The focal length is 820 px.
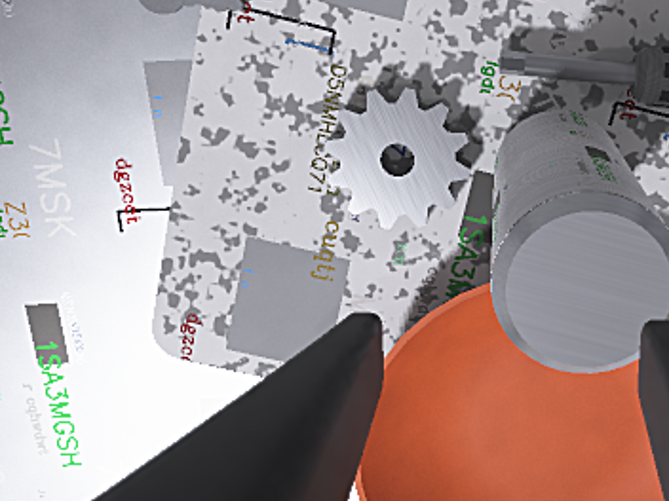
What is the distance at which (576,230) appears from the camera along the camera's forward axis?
20.5 centimetres

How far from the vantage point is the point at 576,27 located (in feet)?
1.024

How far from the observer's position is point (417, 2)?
0.322m

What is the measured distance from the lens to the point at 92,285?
393 millimetres

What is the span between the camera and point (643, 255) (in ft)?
0.669
